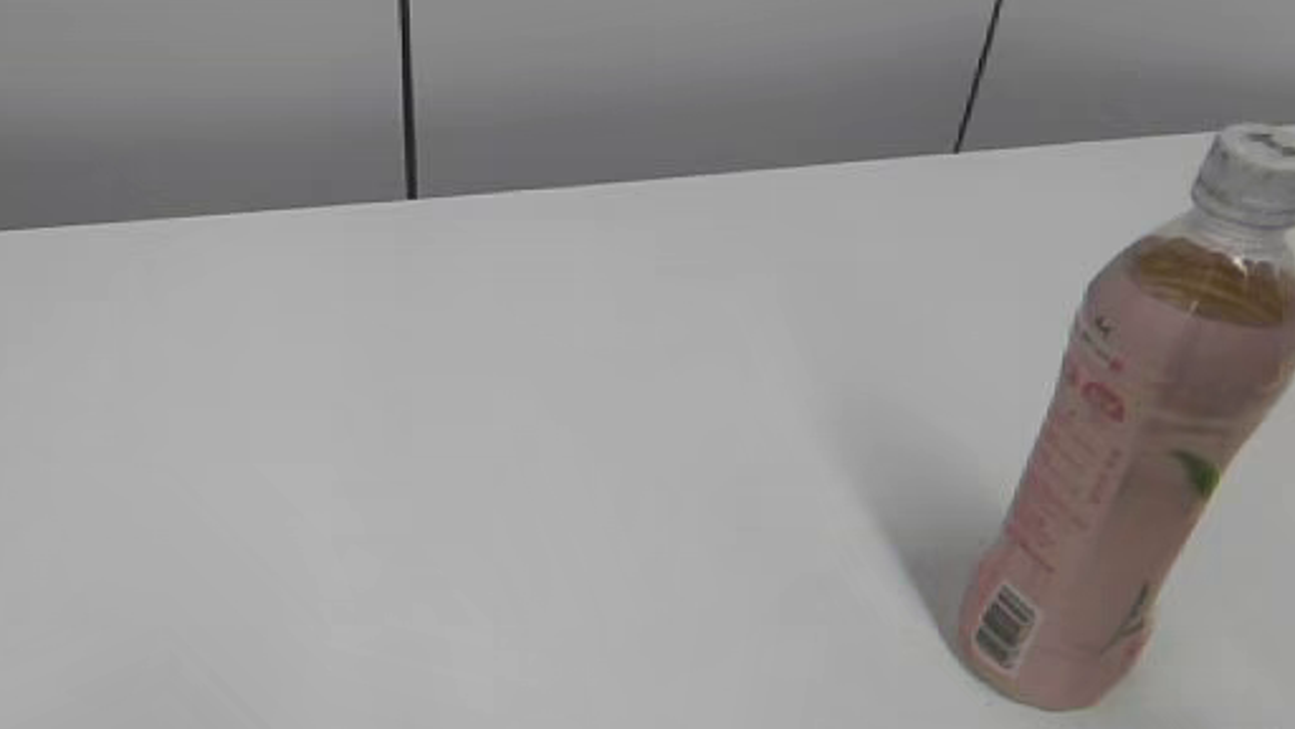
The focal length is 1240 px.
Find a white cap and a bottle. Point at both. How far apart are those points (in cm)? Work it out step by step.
White cap: pixel (1248, 180), depth ≈ 31.1 cm
Bottle: pixel (1187, 330), depth ≈ 32.2 cm
Gap across the image ≈ 3.6 cm
Depth gap = 32.2 - 31.1 = 1.1 cm
Total distance = sqrt(gap across the image^2 + depth gap^2) = sqrt(3.6^2 + 1.1^2) = 3.8 cm
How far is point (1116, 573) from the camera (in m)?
0.374
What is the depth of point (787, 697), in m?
0.418
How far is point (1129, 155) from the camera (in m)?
0.714
